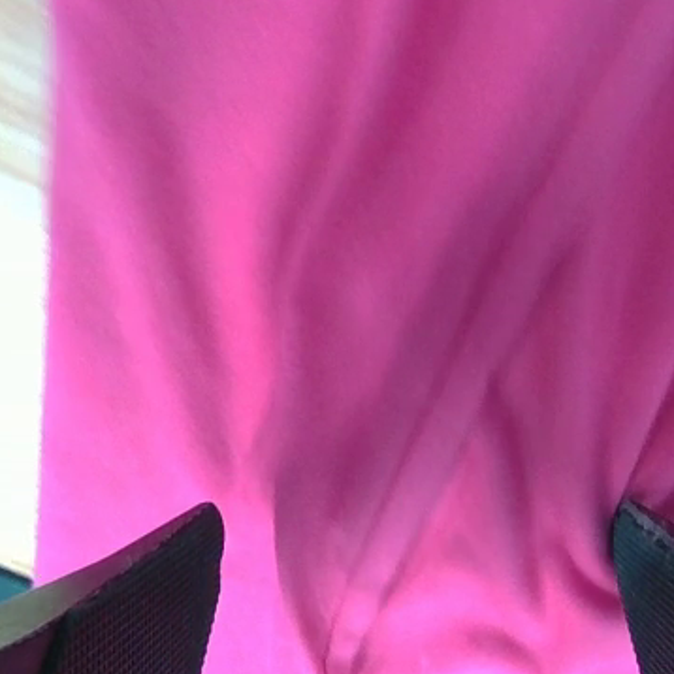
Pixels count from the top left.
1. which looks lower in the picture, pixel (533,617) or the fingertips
pixel (533,617)
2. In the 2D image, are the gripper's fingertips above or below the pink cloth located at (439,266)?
below
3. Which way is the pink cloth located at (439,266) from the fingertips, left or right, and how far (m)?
0.004 to the right
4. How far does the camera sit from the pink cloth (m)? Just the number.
0.124
